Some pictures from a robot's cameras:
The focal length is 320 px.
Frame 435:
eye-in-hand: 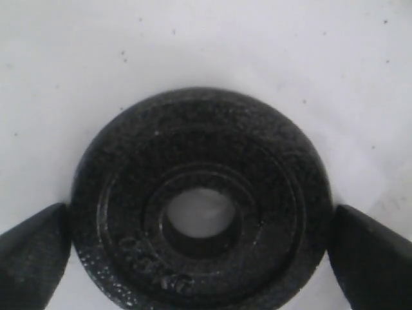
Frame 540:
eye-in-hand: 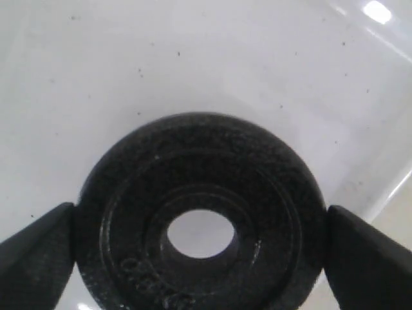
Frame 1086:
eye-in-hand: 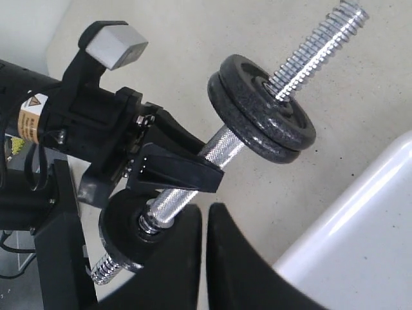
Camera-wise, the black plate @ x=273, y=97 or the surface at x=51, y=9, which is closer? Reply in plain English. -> Of the black plate @ x=273, y=97 and the surface at x=51, y=9, the lower depth value goes to the black plate @ x=273, y=97.
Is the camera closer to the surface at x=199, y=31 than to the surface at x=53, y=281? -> Yes
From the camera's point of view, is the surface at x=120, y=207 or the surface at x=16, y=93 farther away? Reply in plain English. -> Of the surface at x=16, y=93 and the surface at x=120, y=207, the camera is farther from the surface at x=120, y=207.
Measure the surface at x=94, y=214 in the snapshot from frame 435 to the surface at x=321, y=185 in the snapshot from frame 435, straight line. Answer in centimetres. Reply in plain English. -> The Euclidean distance from the surface at x=94, y=214 in the snapshot from frame 435 to the surface at x=321, y=185 in the snapshot from frame 435 measures 7.7 cm.
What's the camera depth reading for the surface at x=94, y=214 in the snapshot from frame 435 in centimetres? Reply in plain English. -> The range from the camera to the surface at x=94, y=214 in the snapshot from frame 435 is 10.7 cm.
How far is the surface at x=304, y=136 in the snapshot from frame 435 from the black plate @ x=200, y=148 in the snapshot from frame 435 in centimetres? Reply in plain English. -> From the surface at x=304, y=136 in the snapshot from frame 435 to the black plate @ x=200, y=148 in the snapshot from frame 435 it is 3.5 cm.
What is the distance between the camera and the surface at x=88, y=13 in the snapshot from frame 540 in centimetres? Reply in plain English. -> From the lens, the surface at x=88, y=13 in the snapshot from frame 540 is about 13.4 cm away.
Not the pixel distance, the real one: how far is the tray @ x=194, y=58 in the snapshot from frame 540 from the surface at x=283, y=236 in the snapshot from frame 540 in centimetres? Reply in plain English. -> The distance of the tray @ x=194, y=58 in the snapshot from frame 540 from the surface at x=283, y=236 in the snapshot from frame 540 is about 8.2 cm.
